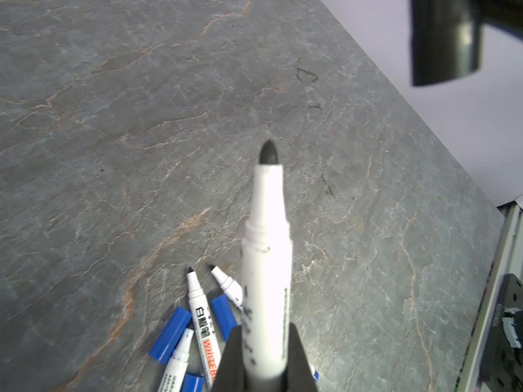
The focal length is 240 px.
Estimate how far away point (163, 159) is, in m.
0.235
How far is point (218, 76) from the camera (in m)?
0.313
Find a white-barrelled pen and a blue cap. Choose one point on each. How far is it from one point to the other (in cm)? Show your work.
White-barrelled pen: at (266, 243), depth ~ 5.9 cm
Blue cap: at (165, 344), depth ~ 16.6 cm
Gap in the image plane ~ 10.6 cm
Depth gap = 16.6 - 5.9 = 10.7 cm
Total distance = sqrt(gap in the image plane**2 + depth gap**2) = sqrt(10.6**2 + 10.7**2) = 15.1 cm
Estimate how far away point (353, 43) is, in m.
0.514
